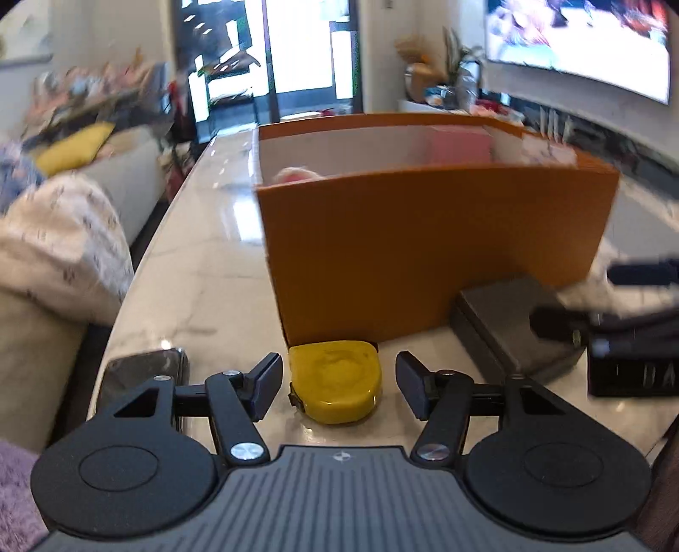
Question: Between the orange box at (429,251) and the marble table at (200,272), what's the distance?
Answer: Taking depth into account, the orange box and the marble table are 229 millimetres apart.

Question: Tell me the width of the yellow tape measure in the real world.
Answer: The breadth of the yellow tape measure is about 51 millimetres.

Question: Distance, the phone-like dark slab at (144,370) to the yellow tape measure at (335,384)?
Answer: The phone-like dark slab and the yellow tape measure are 140 millimetres apart.

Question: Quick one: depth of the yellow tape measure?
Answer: The photo places the yellow tape measure at a depth of 168 millimetres.

